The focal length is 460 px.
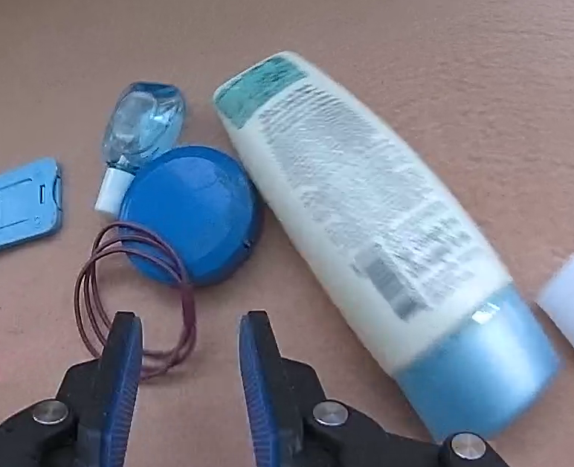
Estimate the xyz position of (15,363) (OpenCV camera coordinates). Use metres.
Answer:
(-0.113, 0.059, 0.167)

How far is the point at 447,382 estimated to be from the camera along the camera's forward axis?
114 millimetres

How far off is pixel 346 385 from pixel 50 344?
118 millimetres

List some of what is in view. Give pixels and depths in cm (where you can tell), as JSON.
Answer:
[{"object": "small clear bottle", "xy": [143, 131]}, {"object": "purple hair ties", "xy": [135, 294]}, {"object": "blue round lid", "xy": [198, 213], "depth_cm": 15.8}, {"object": "white lotion bottle", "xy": [366, 205], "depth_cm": 13.3}]

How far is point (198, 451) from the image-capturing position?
0.146 m

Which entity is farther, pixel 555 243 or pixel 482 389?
pixel 555 243

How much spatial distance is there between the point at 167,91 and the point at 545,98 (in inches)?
6.18

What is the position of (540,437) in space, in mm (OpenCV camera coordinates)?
(89, 68, 127)

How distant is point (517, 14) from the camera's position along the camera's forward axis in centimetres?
17.3

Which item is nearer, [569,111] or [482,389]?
[482,389]

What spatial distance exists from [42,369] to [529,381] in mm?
176

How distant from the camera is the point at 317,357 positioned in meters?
0.150

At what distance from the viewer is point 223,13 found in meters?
0.202

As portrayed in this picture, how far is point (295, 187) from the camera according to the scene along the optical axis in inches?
5.57

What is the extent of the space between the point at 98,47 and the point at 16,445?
21.0 centimetres

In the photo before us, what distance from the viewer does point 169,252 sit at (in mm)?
155

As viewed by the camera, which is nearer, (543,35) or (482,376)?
(482,376)

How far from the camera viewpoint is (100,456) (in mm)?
68
